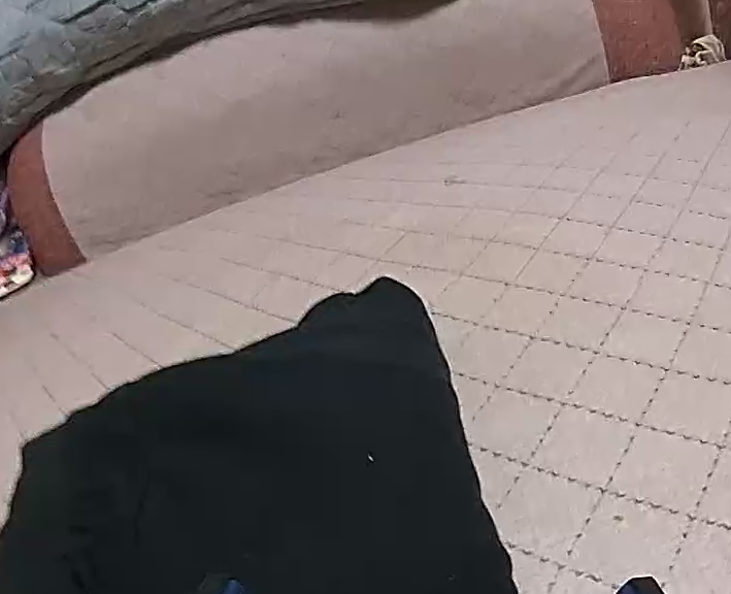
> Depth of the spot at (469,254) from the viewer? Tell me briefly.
Maybe 38.4 centimeters.
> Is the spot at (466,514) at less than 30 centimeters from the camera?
yes
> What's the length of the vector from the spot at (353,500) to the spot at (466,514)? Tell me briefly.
Just about 3.5 centimeters.
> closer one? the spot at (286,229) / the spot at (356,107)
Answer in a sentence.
That would be the spot at (286,229).
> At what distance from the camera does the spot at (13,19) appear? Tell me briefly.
Approximately 63.2 centimeters.
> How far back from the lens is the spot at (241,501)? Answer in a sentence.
The spot at (241,501) sits about 19.8 centimeters away.
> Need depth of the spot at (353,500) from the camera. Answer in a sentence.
Its depth is about 18.4 centimeters.
